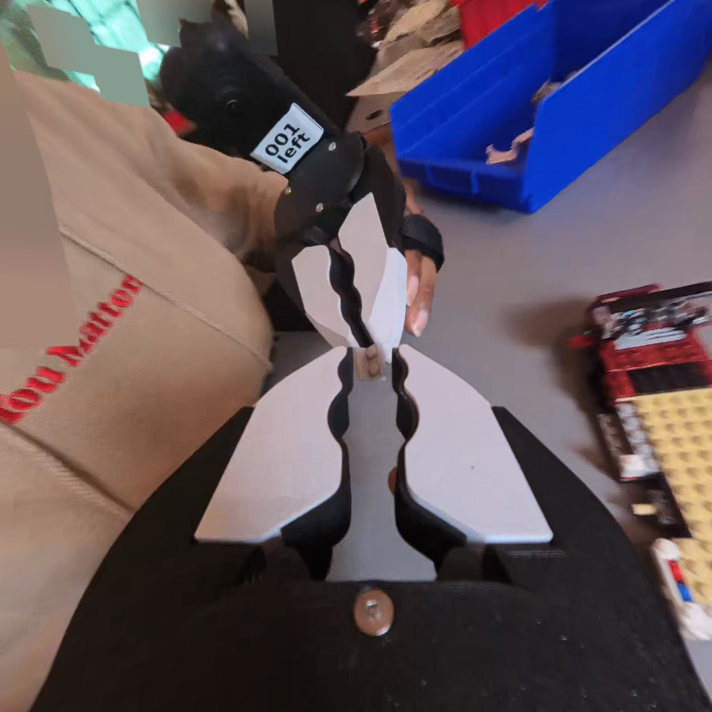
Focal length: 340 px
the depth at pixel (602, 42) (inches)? It's about 17.1 inches away.
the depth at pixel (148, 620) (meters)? I'd say 0.052 meters.
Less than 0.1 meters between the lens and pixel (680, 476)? no
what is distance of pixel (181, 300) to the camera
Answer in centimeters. Roughly 28.7 centimeters from the viewpoint.
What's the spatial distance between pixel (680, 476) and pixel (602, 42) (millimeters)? Close to 554 millimeters.
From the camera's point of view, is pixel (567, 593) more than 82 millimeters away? no
